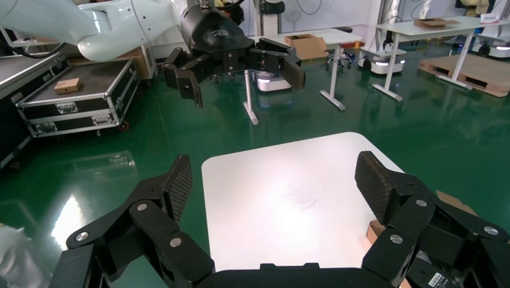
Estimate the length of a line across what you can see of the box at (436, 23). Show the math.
True size ≈ 44.9 cm
Endpoints: (414, 23), (459, 23)
Size in pixels = 459 - 414 = 45 px
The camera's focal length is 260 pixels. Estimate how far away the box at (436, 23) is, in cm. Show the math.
Depth = focal length * true size / size in pixels = 260 * 44.9 / 45 = 259.4 cm
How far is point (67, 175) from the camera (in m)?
2.057
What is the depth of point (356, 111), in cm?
274.2
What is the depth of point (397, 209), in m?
0.112
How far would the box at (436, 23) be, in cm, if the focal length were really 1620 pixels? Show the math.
Depth = focal length * true size / size in pixels = 1620 * 44.9 / 45 = 1616.4 cm
